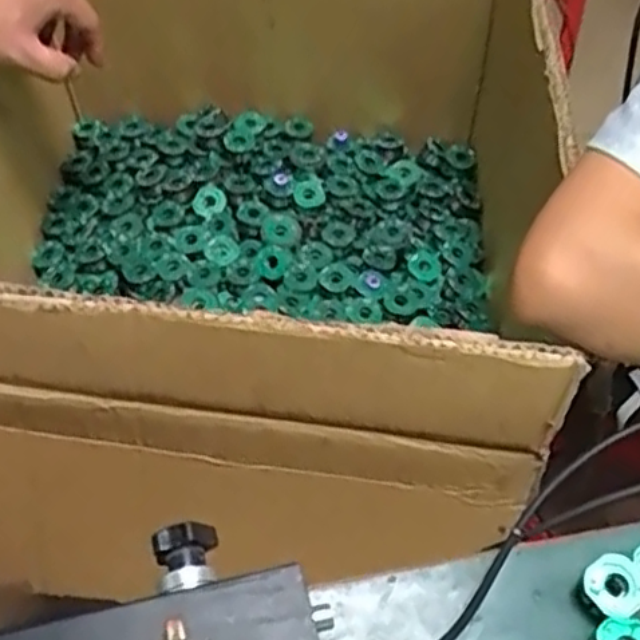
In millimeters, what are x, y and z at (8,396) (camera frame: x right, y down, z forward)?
(-196, 49, 520)

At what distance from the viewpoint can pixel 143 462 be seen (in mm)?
555

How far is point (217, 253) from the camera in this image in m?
0.779

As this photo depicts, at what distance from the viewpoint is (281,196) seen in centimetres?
82.7

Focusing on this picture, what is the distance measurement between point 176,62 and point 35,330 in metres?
0.451

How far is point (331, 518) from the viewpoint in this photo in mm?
574

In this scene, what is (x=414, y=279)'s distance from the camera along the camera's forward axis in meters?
0.777

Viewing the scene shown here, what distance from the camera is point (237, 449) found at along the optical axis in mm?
541

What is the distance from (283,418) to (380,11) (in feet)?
1.486

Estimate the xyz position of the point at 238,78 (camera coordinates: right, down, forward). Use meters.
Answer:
(-0.082, -0.243, 0.855)

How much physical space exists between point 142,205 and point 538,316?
469 mm

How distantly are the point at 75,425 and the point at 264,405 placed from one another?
127 mm

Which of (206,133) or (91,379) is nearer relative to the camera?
(91,379)

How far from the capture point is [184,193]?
82.9 cm

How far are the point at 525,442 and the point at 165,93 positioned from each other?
558mm

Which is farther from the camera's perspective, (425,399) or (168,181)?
(168,181)

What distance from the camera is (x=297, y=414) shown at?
0.517m

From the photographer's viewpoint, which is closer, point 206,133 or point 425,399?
point 425,399

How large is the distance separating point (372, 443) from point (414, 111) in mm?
439

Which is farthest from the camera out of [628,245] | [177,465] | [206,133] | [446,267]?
[206,133]

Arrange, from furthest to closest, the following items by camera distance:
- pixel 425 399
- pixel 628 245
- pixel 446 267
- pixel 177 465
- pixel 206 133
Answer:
pixel 206 133 → pixel 446 267 → pixel 177 465 → pixel 425 399 → pixel 628 245

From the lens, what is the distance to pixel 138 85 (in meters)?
0.875

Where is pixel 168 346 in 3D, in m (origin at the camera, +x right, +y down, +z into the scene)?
(-0.089, 0.016, 0.487)
